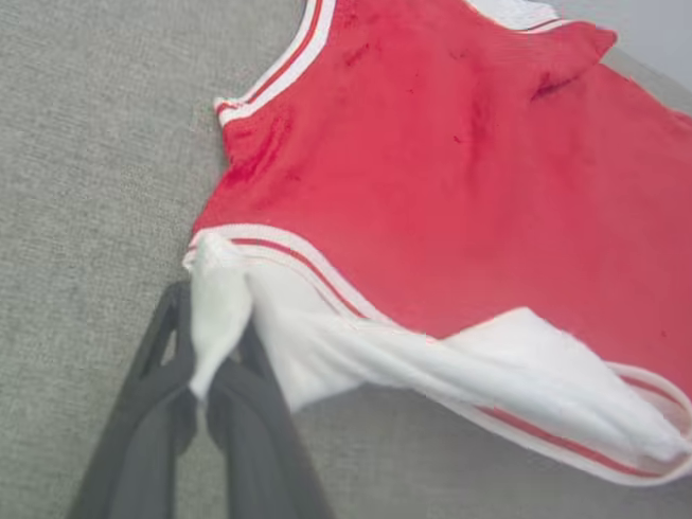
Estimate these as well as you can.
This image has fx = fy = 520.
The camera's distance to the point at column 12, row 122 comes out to 16.8 centimetres.
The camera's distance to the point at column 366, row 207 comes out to 23.3 centimetres.
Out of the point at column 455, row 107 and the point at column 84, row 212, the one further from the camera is the point at column 455, row 107.
